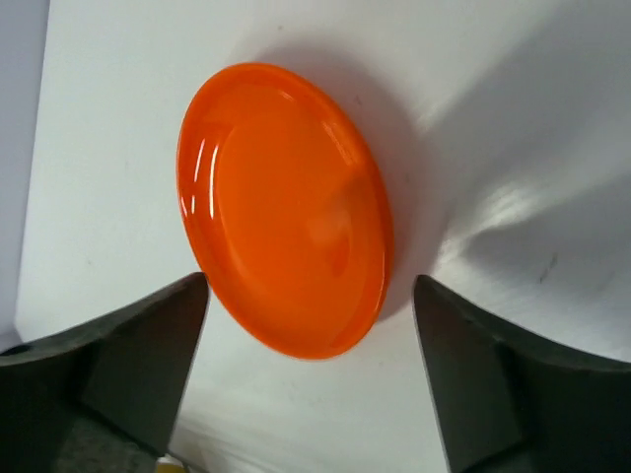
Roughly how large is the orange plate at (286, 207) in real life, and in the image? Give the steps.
Physical size ≈ 14.8 cm
Edges: (234, 66), (337, 354)
Size in the image = √((337 - 234)² + (354 - 66)²) = 306 px
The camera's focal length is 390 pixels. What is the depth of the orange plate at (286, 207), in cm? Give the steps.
Depth = focal length × physical size / size in the image = 390 × 14.8 / 306 = 18.9 cm
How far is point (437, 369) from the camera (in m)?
0.120
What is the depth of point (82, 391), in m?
0.074
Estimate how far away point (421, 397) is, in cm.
19.3
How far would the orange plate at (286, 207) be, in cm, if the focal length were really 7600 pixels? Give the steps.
Depth = focal length × physical size / size in the image = 7600 × 14.8 / 306 = 367.6 cm
